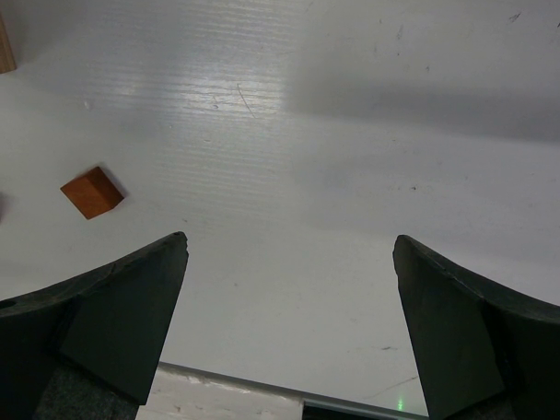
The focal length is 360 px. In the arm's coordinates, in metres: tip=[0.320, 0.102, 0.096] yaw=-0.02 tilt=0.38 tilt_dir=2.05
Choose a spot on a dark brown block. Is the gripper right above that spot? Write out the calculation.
Dark brown block: at (90, 192)
Where the gripper would land: (321, 156)
Offset right in the image ≈ -0.161 m
Offset up in the image ≈ -0.033 m
Image right, in the arm's axes = (cos(yaw), sin(yaw)) = (cos(-0.02), sin(-0.02)) = (1.000, -0.020)
Image up, in the arm's axes = (-sin(yaw), cos(yaw)) = (0.020, 1.000)
Move = offset right × image right + offset up × image up = -0.161 × (1.000, -0.020) + (-0.033) × (0.020, 1.000) = (-0.162, -0.030) m
Target = tip + move = (0.320, 0.102) + (-0.162, -0.030) = (0.158, 0.072) m
Length of the move = √((-0.162)² + (-0.030)²) = 0.165 m
Lined up (within 0.02 m)? 0.165 ≥ 0.02, so no
